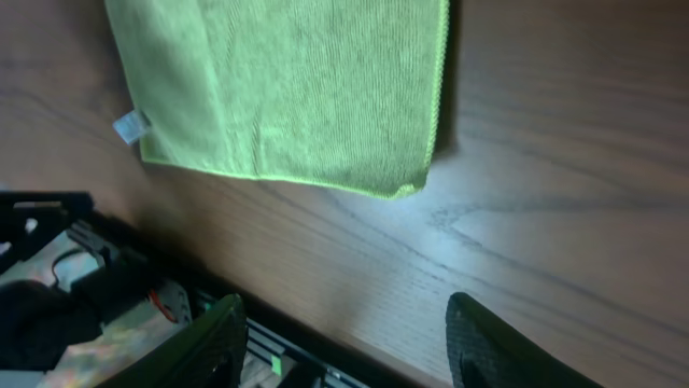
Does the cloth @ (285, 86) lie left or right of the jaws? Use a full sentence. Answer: The cloth @ (285, 86) lies to the gripper's left.
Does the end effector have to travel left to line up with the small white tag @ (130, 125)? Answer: yes
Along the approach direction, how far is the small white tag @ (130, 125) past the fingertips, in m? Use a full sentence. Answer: The axial distance from the jaws to the small white tag @ (130, 125) is 0.253 m.
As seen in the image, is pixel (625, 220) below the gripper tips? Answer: No.
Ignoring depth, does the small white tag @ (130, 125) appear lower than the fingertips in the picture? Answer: No.
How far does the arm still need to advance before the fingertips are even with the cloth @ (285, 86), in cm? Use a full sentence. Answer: The approach-axis offset between the TCP and the cloth @ (285, 86) is 17.5 cm.
